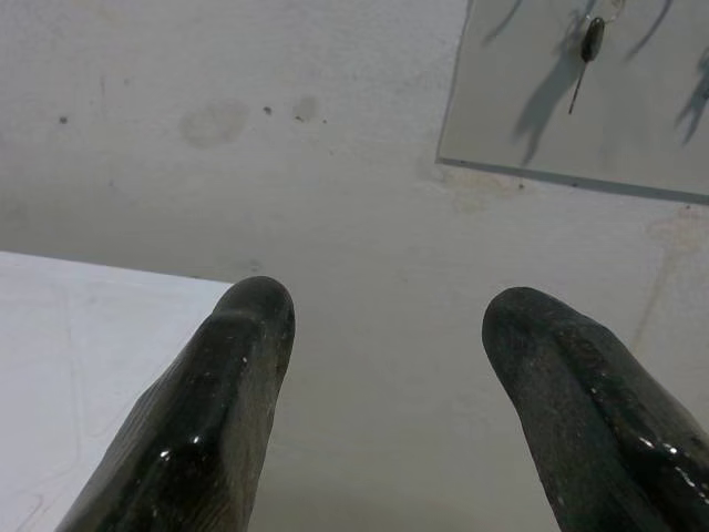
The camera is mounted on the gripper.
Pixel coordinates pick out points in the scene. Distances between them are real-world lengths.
Measured point to point, the spot at (320, 79) and the spot at (23, 390) are 37.3 centimeters apart.
Measured in 3D, the distance from the spot at (112, 270) to the spot at (598, 220) is 51.6 centimeters.
In the depth comparison of the spot at (598, 220) and the spot at (164, 207), the closer one is the spot at (598, 220).
